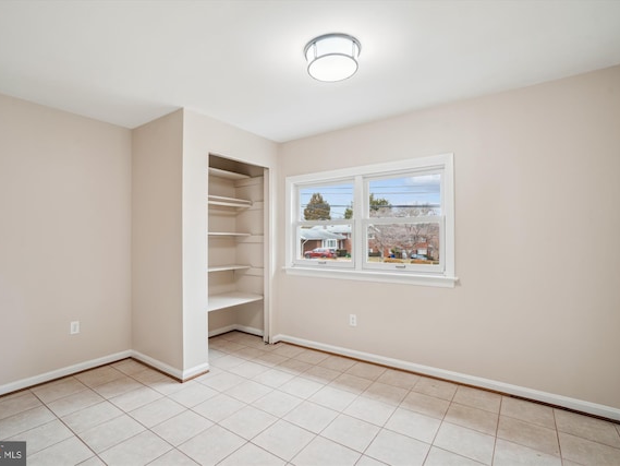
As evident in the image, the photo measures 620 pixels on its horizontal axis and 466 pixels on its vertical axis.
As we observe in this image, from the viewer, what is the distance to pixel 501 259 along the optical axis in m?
2.71

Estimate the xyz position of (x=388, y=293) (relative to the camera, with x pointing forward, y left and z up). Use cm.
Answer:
(327, -78, -60)

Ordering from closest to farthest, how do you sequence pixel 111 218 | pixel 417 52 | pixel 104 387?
pixel 417 52, pixel 104 387, pixel 111 218

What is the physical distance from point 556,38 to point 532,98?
0.65 m

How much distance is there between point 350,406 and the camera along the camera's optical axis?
253 cm

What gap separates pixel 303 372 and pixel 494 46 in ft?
9.84

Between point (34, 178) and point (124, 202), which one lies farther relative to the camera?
point (124, 202)

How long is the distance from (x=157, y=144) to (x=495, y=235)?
325cm

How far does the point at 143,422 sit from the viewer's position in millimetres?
2250

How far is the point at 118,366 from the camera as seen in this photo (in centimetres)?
324

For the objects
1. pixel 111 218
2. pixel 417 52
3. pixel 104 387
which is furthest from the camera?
pixel 111 218

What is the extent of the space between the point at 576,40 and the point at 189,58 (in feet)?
8.03

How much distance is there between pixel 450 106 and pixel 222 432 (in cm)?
318

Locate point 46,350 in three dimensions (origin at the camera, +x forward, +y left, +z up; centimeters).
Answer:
(286, 239, -107)

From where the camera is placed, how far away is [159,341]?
10.4 ft

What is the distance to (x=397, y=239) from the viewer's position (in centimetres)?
333

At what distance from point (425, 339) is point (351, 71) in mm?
2385

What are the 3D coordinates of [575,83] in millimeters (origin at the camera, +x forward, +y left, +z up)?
(2452, -1949, 1096)

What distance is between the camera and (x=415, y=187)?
323cm

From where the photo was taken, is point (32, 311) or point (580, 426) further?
point (32, 311)

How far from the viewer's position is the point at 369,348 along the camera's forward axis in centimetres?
338

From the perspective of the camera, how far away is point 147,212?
334 centimetres
